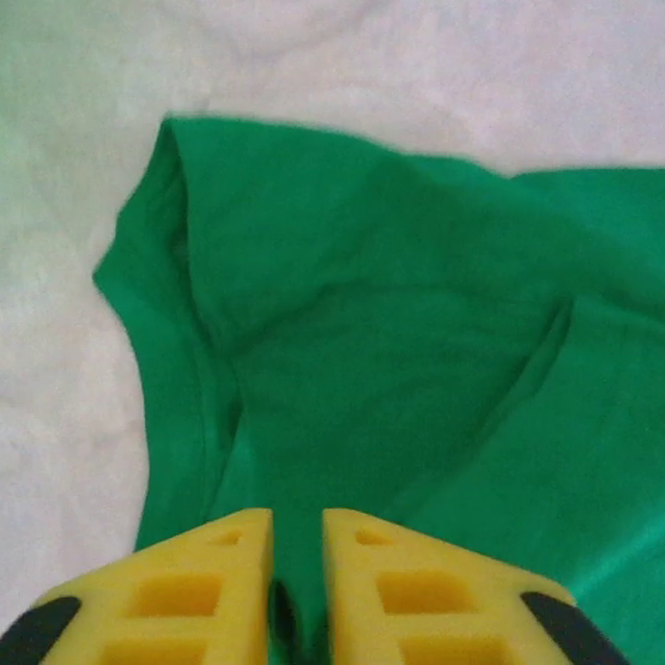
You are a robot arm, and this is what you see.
lateral correction for the green cloth seen at column 414, row 313: Right.
